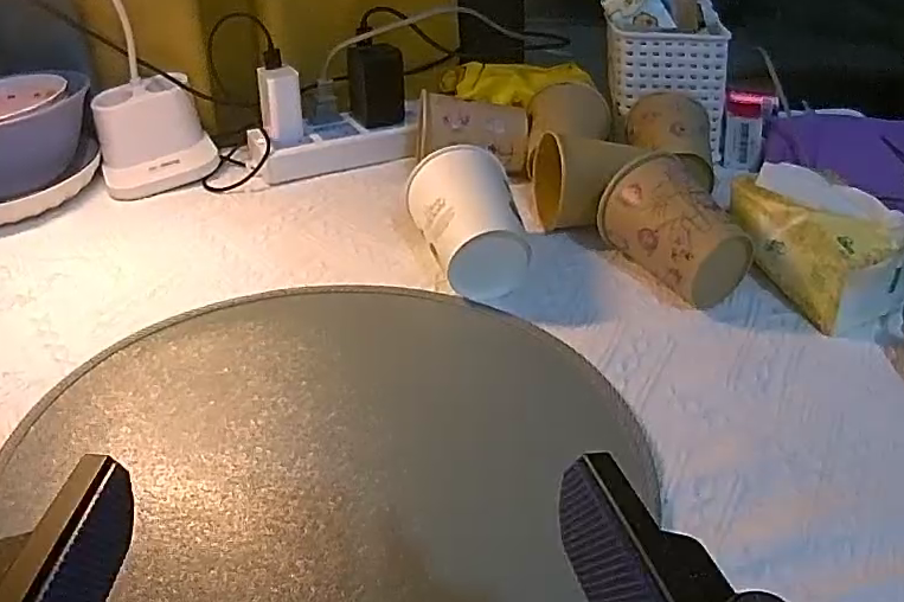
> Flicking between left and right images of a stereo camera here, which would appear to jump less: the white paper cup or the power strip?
the power strip
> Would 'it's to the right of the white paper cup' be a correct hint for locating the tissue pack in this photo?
yes
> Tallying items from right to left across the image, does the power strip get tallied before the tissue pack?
no
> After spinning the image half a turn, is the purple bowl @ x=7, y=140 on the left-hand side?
no
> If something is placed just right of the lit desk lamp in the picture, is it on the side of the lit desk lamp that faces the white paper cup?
yes
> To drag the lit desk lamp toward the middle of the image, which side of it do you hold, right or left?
right
